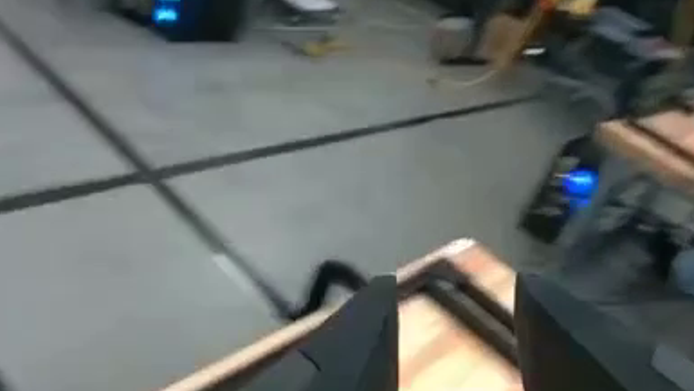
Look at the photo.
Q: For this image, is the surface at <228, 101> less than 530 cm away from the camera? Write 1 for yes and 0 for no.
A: 1
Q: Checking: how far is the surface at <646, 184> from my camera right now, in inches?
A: Roughly 118 in
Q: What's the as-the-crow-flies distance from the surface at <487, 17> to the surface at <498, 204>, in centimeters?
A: Roughly 256 cm
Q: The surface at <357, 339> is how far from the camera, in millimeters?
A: Roughly 77 mm
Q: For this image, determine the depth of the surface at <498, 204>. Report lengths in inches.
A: Roughly 127 in
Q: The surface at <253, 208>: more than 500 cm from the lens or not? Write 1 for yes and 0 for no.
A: 0
